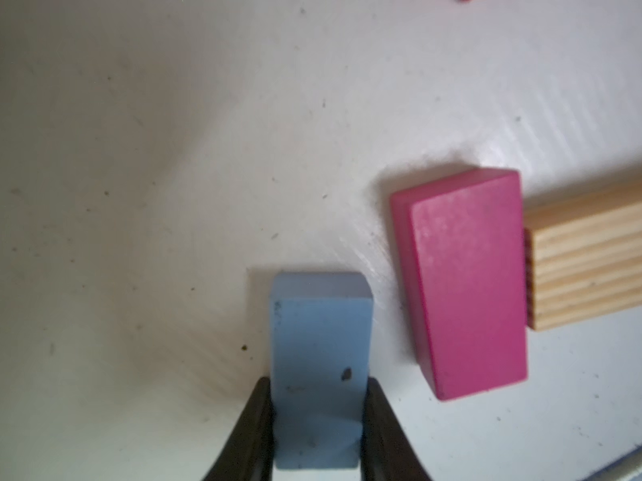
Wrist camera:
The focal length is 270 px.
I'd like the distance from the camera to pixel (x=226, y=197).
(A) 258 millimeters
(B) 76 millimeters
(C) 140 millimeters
(B)
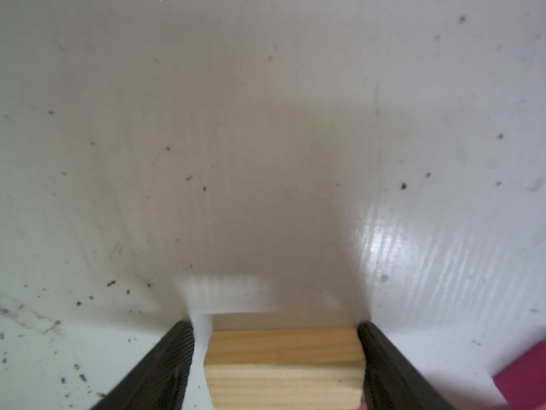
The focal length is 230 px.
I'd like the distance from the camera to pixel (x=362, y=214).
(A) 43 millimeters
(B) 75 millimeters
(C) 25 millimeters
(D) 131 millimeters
(B)
